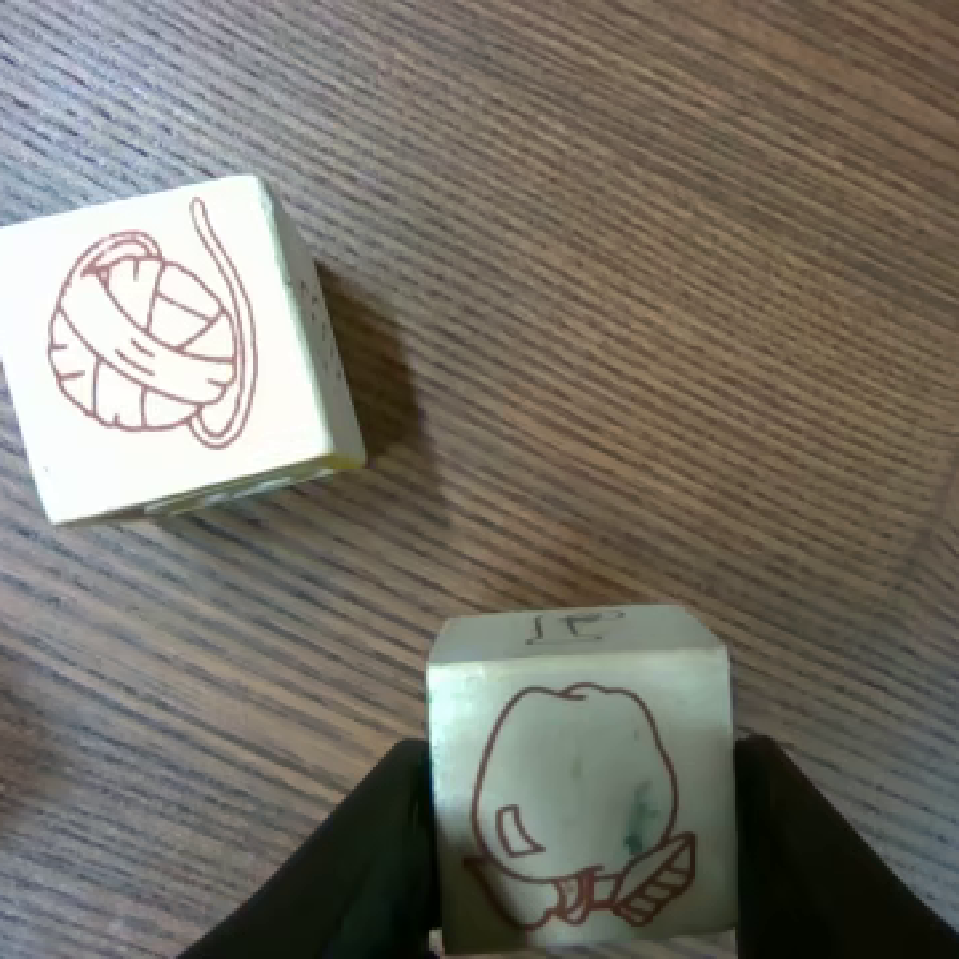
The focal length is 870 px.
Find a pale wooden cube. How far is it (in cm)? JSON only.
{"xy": [579, 693], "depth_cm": 8.5}
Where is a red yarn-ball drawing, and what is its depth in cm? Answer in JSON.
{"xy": [153, 347], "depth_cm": 8.7}
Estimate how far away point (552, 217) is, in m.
0.123
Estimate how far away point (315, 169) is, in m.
0.119
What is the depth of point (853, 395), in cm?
12.8
